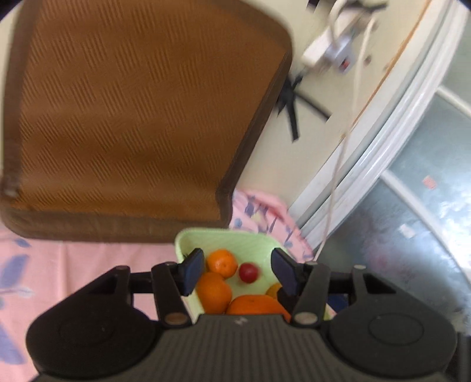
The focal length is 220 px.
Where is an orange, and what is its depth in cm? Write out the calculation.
Location: (221, 261)
Endpoints: (208, 255), (236, 269)
Size in pixels = √((236 - 208)² + (269 - 255)²) = 31 px
Actual size ≈ 3.8 cm
Distance from the camera = focal length · actual size / size in pixels = 220 · 3.8 / 31 = 27.0 cm
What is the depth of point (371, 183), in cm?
43.8
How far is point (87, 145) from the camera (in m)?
0.213
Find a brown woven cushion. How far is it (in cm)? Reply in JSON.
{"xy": [138, 107], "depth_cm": 21.9}
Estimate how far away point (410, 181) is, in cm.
37.2
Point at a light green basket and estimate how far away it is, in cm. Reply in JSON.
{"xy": [247, 247], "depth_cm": 30.7}
